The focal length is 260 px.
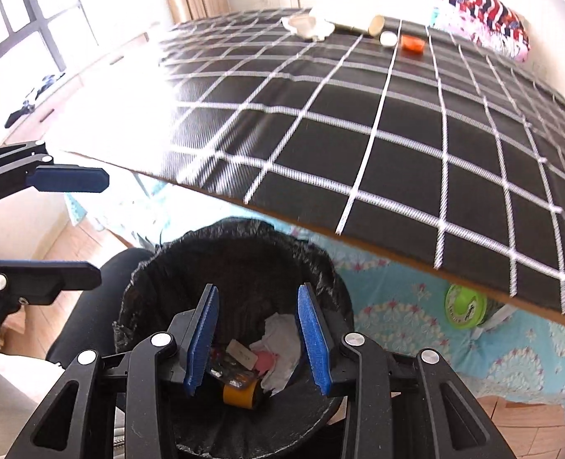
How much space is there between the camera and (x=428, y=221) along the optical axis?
95mm

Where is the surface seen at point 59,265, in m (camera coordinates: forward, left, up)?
(0.089, 0.109, -0.018)

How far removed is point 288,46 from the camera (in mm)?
208

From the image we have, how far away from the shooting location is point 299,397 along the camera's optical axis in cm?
19.7

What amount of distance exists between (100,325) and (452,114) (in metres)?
0.408

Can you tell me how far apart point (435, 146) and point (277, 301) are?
23.0 cm

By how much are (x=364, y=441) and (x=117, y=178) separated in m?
0.649

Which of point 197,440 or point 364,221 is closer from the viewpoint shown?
point 364,221

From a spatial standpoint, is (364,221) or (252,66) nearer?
(364,221)

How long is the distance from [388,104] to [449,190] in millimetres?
70

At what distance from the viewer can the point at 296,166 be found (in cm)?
11.7

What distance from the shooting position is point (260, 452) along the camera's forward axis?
0.136 m

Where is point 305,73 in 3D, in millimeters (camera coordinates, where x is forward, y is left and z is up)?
(167, -19, 118)

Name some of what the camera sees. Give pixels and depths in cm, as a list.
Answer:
- black bag (147, 275): 21.1 cm
- silver packet (231, 373): 26.1 cm
- green can (464, 300): 24.9 cm
- black-and-white checked cloth (387, 126): 12.6 cm
- orange-black wrapper (238, 392): 24.5 cm
- pink toy (265, 360): 27.2 cm

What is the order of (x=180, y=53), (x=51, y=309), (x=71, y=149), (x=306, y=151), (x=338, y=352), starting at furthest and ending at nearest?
(x=51, y=309)
(x=180, y=53)
(x=71, y=149)
(x=306, y=151)
(x=338, y=352)

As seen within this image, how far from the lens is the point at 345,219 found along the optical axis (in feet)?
0.331

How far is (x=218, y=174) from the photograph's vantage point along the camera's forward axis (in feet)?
0.398

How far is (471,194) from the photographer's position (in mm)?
98
